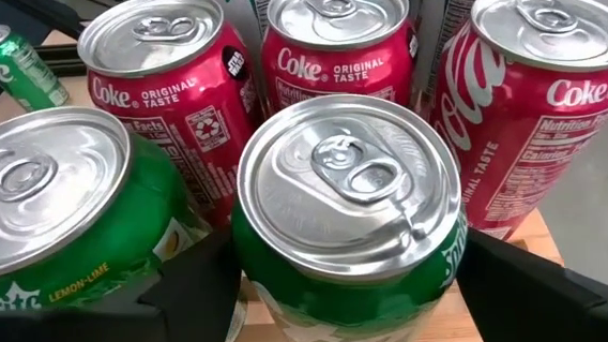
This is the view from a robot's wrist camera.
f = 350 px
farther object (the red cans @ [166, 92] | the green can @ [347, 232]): red cans
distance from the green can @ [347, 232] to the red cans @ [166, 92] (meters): 0.086
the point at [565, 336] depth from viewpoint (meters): 0.060
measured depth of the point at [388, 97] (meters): 0.132
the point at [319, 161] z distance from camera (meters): 0.086
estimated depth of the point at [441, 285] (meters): 0.081
